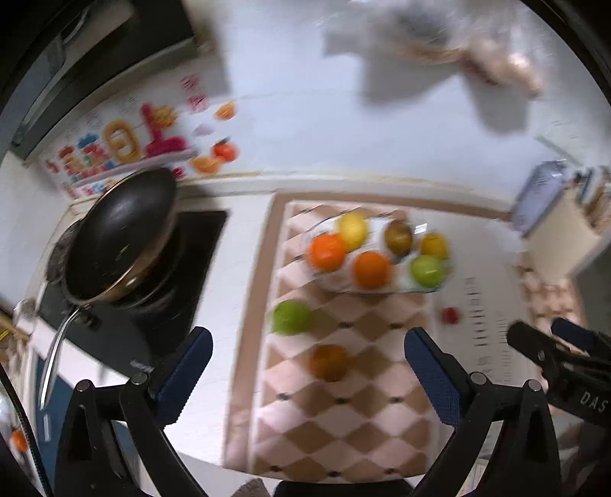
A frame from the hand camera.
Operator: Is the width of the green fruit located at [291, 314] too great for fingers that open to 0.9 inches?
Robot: yes
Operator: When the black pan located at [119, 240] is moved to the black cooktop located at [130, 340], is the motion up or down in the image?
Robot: down
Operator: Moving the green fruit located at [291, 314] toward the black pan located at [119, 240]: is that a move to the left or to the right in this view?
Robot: left
